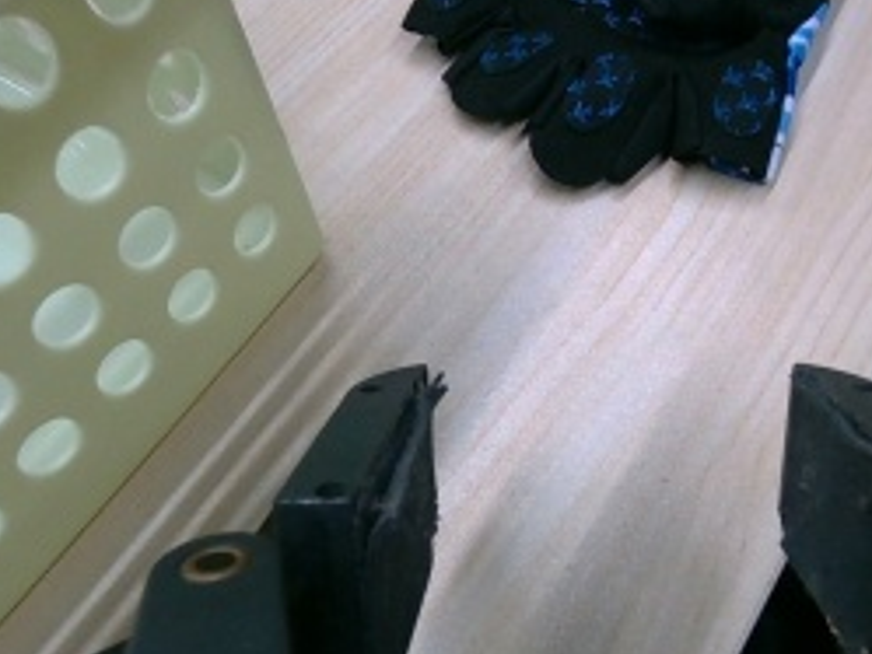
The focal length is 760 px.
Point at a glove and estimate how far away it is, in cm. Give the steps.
Position in the image: (628, 92)
Opposite edges: (406, 14), (783, 124)
Size in the image = √((783 − 406)² + (124 − 14)²) = 393 px
Actual size ≈ 8.7 cm
Distance from the camera = focal length × actual size / size in the image = 760 × 8.7 / 393 = 16.8 cm
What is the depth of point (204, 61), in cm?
10.0
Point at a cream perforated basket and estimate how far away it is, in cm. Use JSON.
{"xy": [61, 229], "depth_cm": 9.3}
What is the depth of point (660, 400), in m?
0.135
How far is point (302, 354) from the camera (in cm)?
14.2
